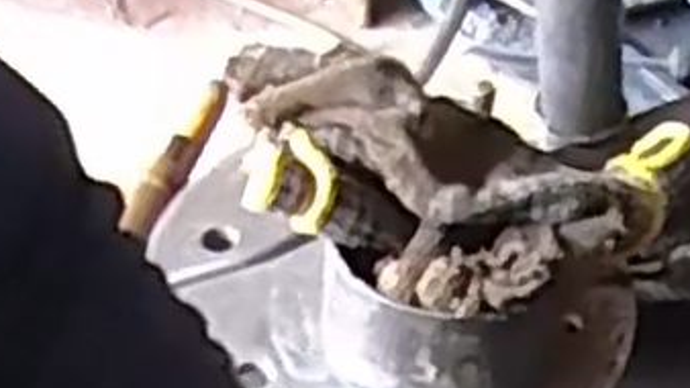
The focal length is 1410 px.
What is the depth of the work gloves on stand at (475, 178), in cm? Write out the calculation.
Edge pixels: (227, 83), (666, 193)
Real size: about 20.0 cm
Size in the image = sqrt((666 - 227)^2 + (193 - 83)^2) = 453 px
Depth = focal length * real size / size in the image = 1410 * 20.0 / 453 = 62.3 cm
